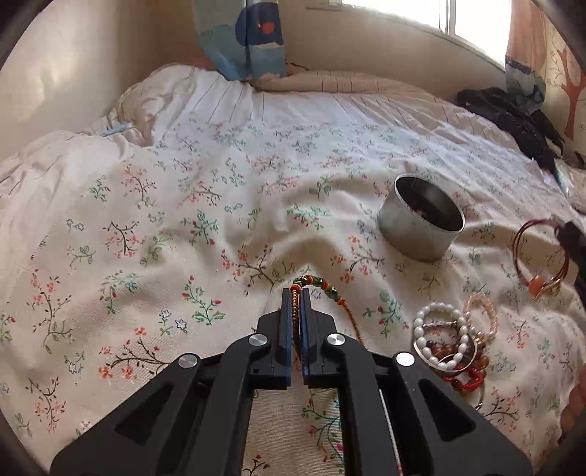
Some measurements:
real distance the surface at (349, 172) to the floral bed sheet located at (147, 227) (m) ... 0.264
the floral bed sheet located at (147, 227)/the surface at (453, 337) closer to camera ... surface at (453, 337)
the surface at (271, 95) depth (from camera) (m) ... 0.664
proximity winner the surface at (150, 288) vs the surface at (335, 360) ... surface at (335, 360)
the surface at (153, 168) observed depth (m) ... 0.286
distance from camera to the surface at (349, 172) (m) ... 0.285
